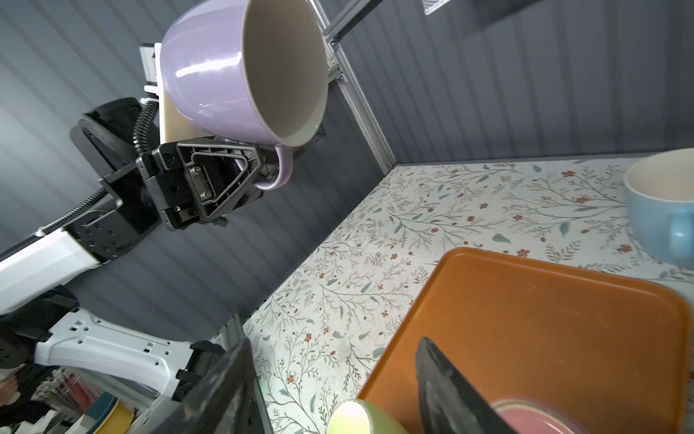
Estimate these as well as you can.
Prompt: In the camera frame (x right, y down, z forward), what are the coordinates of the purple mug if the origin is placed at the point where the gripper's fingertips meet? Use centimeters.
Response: [-4.7, -12.5, 3.2]

